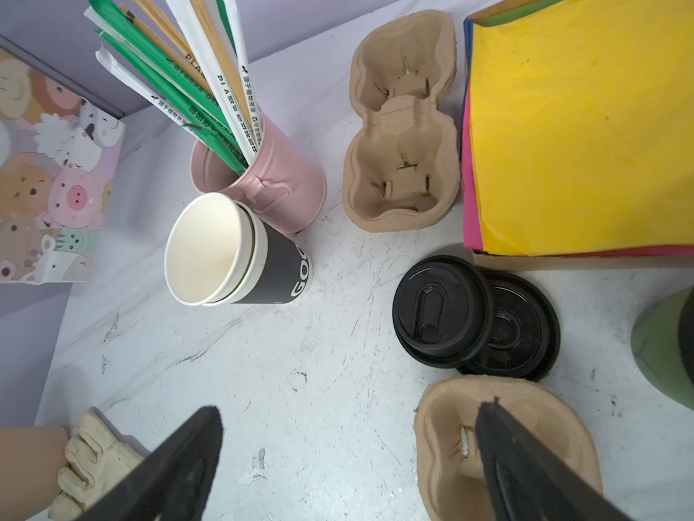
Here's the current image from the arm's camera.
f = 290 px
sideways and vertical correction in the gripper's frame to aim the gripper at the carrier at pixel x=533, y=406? 4.9 in right; 3.3 in down
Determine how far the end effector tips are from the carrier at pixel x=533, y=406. 6.5 in
